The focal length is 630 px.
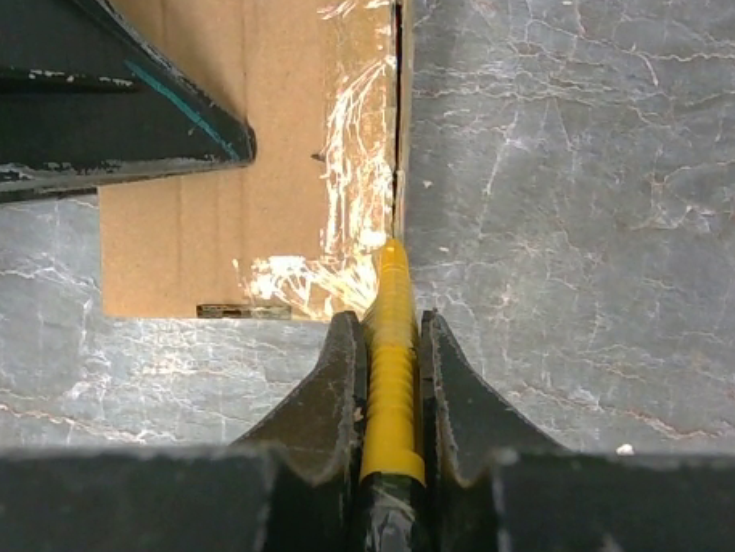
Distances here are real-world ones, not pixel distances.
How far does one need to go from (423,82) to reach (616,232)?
0.093 meters

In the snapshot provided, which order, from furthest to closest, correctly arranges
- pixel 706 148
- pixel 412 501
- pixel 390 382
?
pixel 706 148
pixel 390 382
pixel 412 501

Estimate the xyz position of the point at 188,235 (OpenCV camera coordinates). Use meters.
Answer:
(-0.055, -0.012, 0.197)

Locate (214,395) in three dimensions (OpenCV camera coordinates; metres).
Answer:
(-0.062, 0.048, 0.261)

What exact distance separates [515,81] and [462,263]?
7.1 centimetres

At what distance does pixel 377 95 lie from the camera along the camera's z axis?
0.185 meters

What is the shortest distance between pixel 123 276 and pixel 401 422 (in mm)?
133

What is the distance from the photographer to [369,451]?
0.091m

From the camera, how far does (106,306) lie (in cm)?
20.2

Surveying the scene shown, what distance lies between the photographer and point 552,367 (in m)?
0.249

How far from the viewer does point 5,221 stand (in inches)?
9.98

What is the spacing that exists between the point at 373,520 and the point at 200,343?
0.190 metres

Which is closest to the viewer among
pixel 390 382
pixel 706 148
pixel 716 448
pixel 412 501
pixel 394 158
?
pixel 412 501

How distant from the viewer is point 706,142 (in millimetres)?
227

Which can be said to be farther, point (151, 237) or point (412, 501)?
point (151, 237)

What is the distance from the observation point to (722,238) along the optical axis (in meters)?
0.234

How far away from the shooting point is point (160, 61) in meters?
0.173

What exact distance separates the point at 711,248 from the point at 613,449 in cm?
9.0

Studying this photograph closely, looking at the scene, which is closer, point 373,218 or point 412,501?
point 412,501

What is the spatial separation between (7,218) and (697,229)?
0.882 feet

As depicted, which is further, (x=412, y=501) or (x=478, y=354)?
(x=478, y=354)

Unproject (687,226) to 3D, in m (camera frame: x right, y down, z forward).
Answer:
(0.123, -0.019, 0.234)

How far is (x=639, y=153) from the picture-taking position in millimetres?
230
